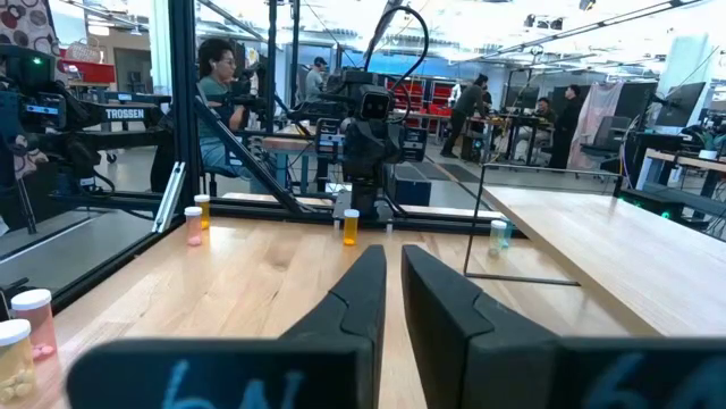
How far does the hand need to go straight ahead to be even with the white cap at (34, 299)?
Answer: Roughly 17.8 centimetres.
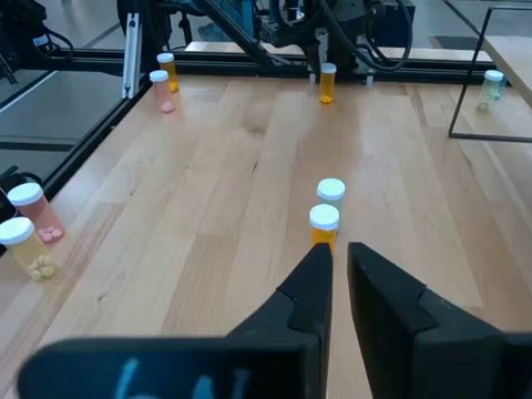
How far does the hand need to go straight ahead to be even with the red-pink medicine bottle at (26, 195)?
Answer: Roughly 21.7 centimetres.
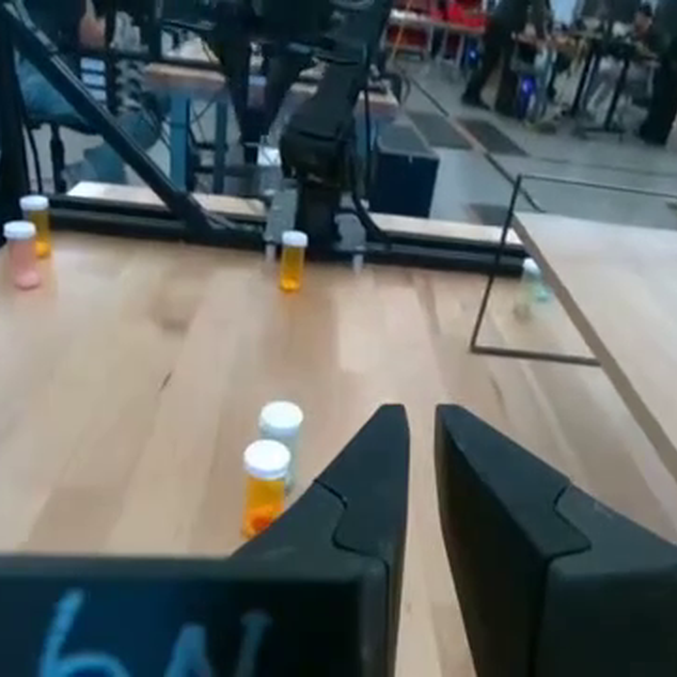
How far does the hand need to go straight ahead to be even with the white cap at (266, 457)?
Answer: Roughly 20.5 centimetres.
